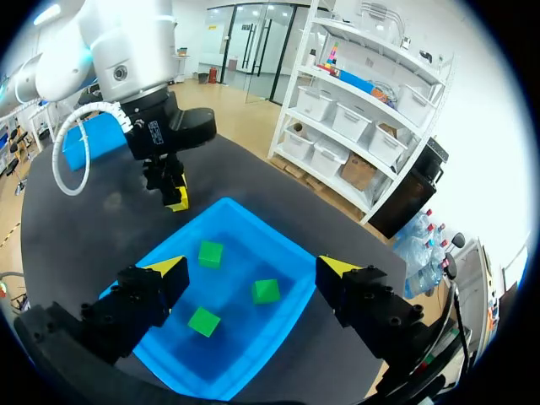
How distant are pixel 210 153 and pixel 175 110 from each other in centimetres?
25.4

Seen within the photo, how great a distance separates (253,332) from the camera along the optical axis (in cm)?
19.1

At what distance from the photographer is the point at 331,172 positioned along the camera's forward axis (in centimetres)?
144.0

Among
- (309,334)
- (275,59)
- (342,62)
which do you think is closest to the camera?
(309,334)

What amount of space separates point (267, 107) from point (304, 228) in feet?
9.568

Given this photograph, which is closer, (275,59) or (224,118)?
(224,118)

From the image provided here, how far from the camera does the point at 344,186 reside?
1.463 meters

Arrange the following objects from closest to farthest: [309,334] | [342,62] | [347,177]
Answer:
[309,334] < [342,62] < [347,177]

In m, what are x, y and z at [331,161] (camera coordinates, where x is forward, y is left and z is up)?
(1.381, -0.592, 0.298)

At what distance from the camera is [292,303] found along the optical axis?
0.197 m

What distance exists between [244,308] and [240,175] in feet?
0.925

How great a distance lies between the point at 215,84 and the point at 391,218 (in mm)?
4017

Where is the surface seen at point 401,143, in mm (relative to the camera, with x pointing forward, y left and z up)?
(923, -998, 385)

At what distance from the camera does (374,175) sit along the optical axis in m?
1.363

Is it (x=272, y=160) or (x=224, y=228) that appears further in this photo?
(x=272, y=160)

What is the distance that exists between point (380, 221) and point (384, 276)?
167.0 cm

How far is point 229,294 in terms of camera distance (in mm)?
223

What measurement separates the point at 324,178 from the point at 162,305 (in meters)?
1.557

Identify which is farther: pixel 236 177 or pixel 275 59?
pixel 275 59

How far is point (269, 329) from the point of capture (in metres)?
0.185

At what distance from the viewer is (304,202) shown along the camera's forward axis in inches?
15.19

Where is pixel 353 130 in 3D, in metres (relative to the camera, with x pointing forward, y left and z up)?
(1.142, -0.700, 0.504)

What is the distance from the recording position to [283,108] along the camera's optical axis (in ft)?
4.527
